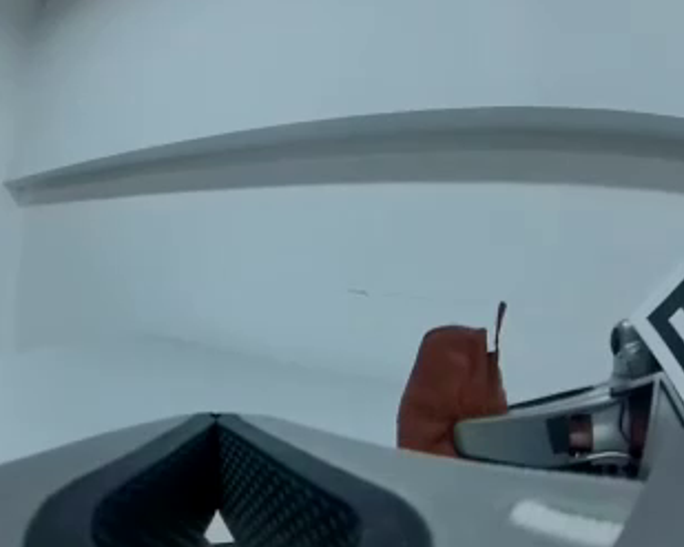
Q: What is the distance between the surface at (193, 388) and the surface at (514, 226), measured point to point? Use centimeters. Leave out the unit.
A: 92.3
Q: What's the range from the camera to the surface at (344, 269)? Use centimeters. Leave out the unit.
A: 105.2
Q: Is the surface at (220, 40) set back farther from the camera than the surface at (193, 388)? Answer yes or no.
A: Yes.
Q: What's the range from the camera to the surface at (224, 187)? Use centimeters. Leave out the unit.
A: 113.5
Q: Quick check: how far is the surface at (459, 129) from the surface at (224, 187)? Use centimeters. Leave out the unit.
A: 79.3
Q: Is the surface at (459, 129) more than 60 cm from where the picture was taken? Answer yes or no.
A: Yes.
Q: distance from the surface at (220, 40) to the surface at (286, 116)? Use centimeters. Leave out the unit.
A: 45.1
